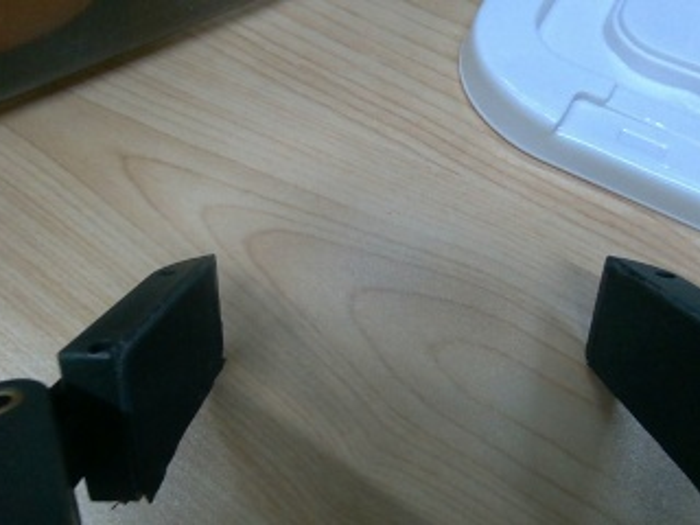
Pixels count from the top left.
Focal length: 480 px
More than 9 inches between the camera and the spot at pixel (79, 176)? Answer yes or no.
No.
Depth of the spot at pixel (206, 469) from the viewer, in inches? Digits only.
3.7
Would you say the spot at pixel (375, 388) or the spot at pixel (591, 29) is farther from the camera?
spot at pixel (591, 29)
